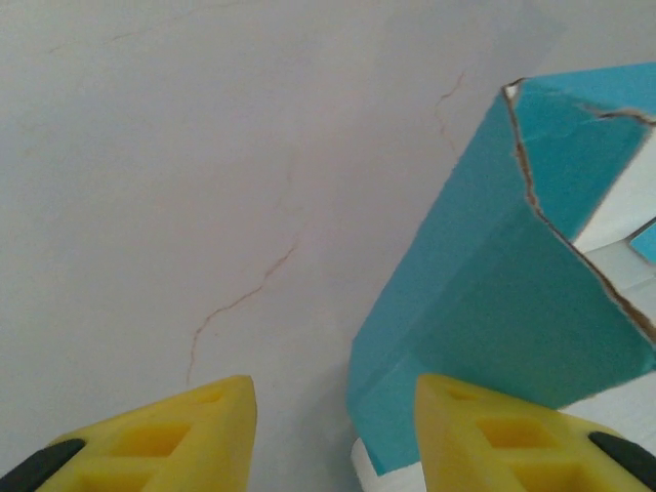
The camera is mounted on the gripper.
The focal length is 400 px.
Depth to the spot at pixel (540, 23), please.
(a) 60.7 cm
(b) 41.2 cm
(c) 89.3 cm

b

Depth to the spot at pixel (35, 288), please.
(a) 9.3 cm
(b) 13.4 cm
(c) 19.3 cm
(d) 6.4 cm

c

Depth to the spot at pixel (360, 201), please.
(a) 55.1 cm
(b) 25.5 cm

b

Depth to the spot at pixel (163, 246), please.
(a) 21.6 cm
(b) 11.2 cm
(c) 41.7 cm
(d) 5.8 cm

a

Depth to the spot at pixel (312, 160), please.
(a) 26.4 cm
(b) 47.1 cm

a

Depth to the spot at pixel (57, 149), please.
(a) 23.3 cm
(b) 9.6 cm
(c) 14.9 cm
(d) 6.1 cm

a

